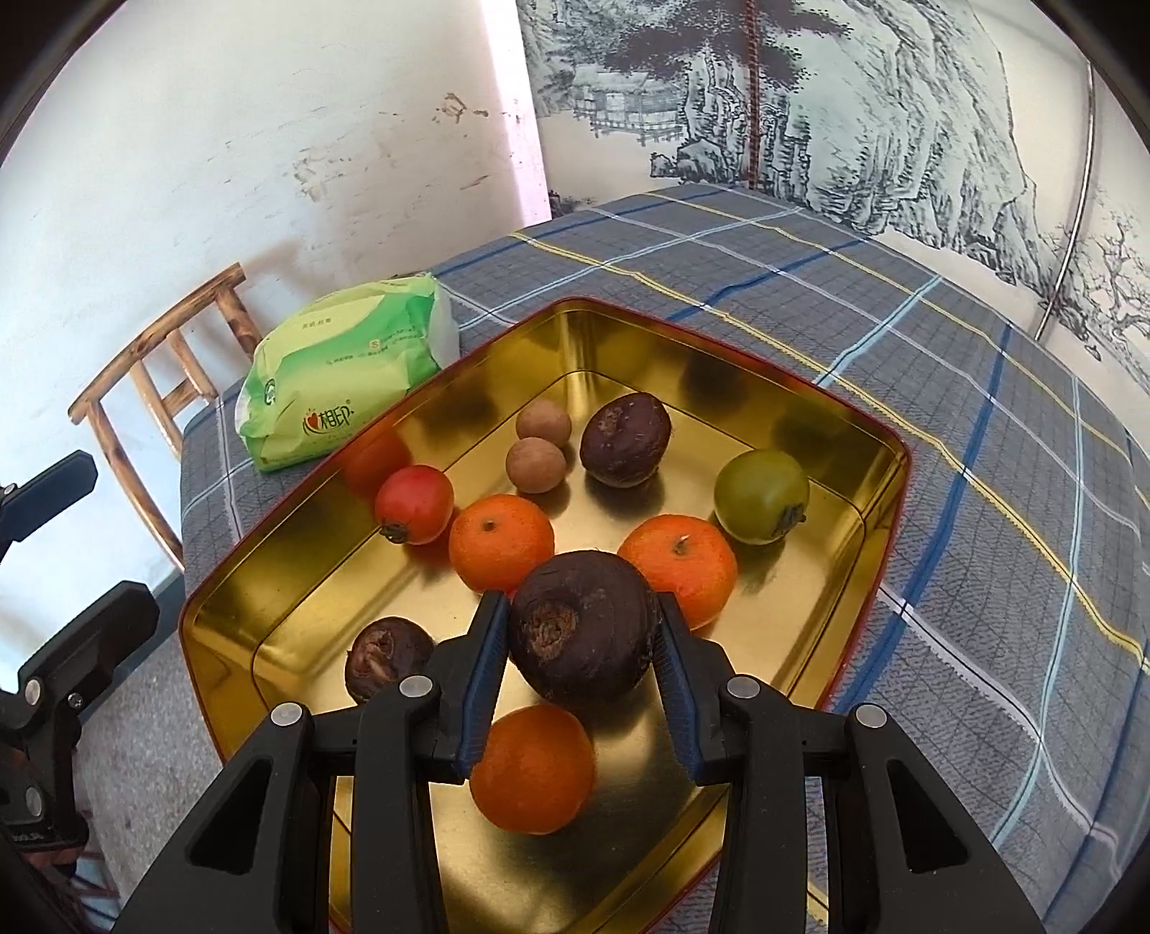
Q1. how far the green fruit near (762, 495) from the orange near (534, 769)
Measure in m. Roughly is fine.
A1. 0.11

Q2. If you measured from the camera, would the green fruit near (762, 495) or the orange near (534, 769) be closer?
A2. orange

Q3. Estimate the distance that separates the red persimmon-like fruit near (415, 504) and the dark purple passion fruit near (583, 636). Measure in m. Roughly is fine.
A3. 0.10

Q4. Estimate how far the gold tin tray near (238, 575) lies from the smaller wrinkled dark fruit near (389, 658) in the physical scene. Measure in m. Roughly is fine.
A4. 0.07

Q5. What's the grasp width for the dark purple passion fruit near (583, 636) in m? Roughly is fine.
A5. 0.04

